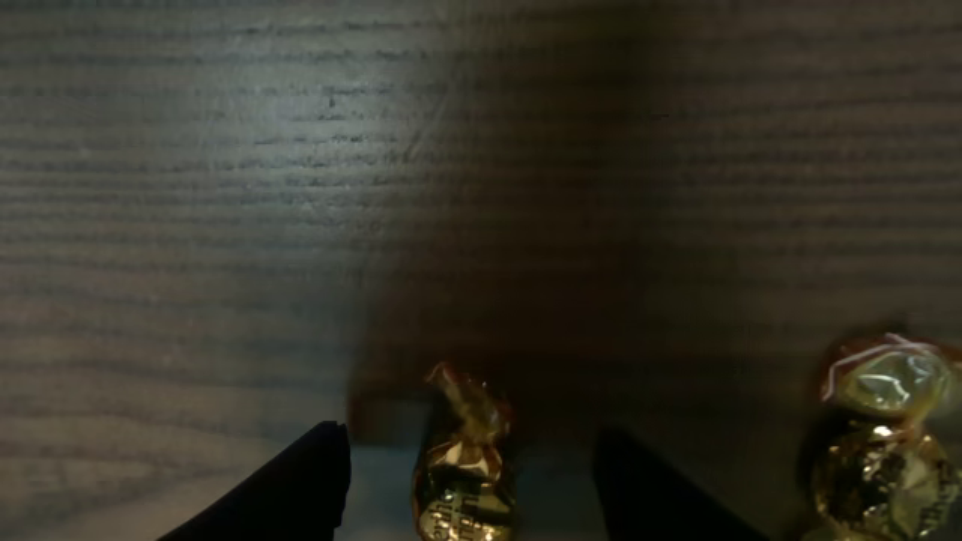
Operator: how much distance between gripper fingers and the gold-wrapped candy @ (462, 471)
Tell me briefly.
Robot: The gap from the gripper tips to the gold-wrapped candy @ (462, 471) is around 1 cm.
